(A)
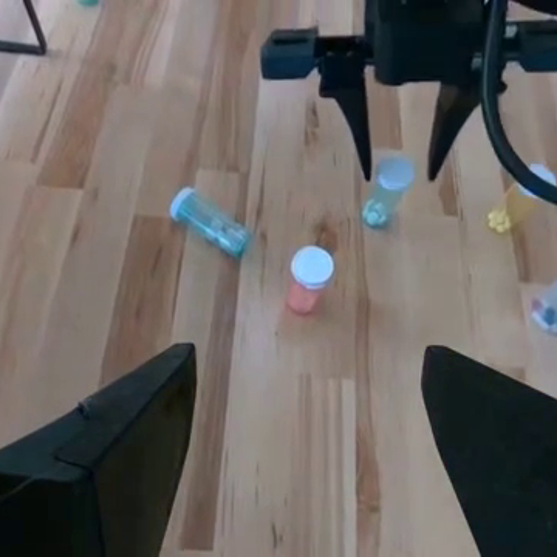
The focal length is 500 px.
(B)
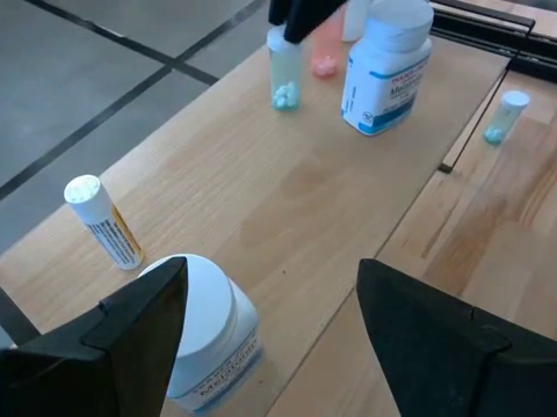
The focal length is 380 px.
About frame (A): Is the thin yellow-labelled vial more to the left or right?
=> Right.
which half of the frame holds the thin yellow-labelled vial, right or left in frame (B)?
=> Left.
